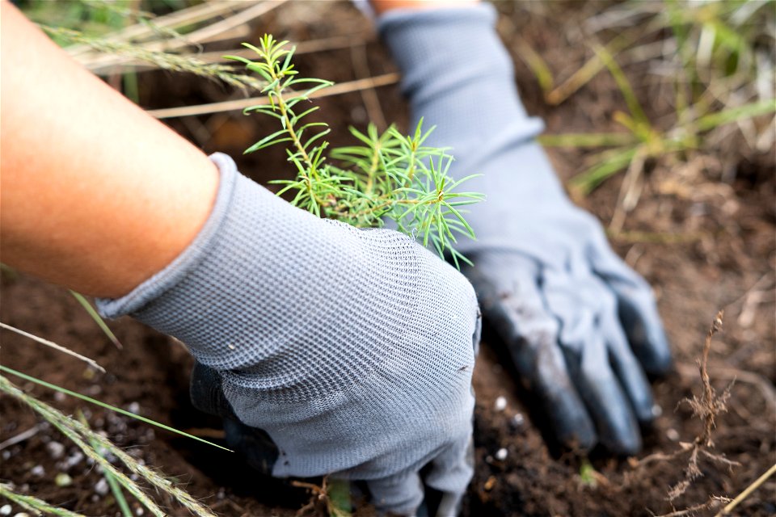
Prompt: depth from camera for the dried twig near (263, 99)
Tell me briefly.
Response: I'd estimate 47.4cm.

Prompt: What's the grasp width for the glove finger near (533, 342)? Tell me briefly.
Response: Just about 2.3cm.

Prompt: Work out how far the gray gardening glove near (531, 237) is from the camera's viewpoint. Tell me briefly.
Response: The gray gardening glove near (531, 237) sits about 44.8cm away.

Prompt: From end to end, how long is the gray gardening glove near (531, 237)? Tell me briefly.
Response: It measures roughly 22.1cm.

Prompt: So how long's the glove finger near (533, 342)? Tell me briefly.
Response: around 9.2cm

